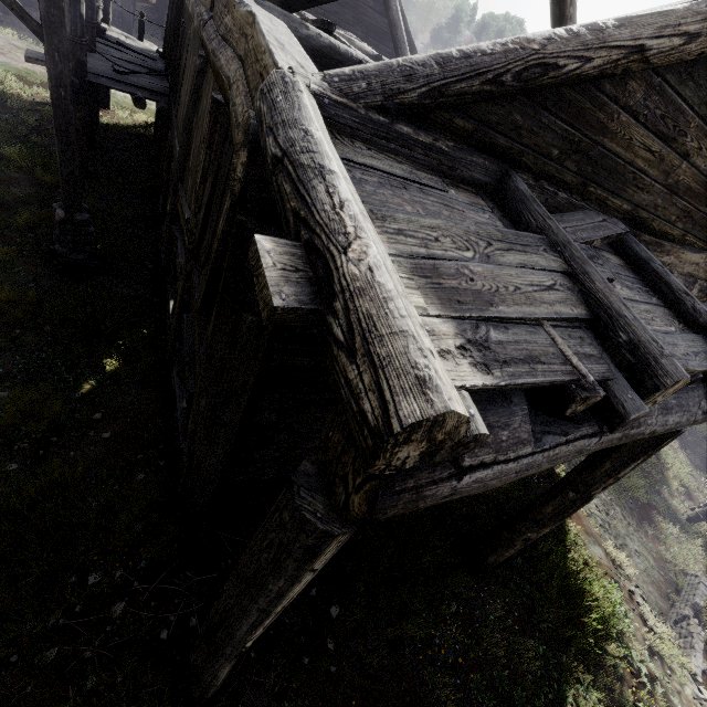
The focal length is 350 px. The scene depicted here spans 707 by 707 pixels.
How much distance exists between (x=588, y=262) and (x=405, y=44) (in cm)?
1313

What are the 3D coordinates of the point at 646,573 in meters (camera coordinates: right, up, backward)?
(9.41, -7.07, -11.34)

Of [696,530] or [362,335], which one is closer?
[362,335]

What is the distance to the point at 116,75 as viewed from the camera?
9250 mm

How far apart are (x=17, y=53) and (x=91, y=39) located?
27.2 feet

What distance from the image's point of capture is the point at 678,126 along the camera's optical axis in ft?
12.1

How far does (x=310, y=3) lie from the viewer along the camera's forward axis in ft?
17.7

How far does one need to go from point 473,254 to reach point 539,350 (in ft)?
2.43

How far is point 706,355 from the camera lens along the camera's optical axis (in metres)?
3.38

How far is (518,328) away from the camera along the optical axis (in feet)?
6.95

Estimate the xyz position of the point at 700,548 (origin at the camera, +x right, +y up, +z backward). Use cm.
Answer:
(1335, -749, -1359)

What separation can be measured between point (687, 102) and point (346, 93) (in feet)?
11.6

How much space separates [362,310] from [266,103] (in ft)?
5.65

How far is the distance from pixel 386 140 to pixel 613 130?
2.53 metres

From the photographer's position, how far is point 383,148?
105 inches

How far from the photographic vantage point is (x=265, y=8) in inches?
201

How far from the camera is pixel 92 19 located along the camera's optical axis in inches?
370

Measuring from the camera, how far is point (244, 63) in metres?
3.30

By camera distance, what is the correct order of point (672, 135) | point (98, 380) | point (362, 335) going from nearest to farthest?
1. point (362, 335)
2. point (672, 135)
3. point (98, 380)

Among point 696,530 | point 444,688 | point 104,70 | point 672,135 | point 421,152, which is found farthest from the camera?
point 696,530

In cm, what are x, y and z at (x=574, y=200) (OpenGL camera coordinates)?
(249, 172, -398)

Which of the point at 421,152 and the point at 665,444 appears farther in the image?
the point at 665,444

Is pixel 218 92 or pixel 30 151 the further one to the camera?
pixel 30 151
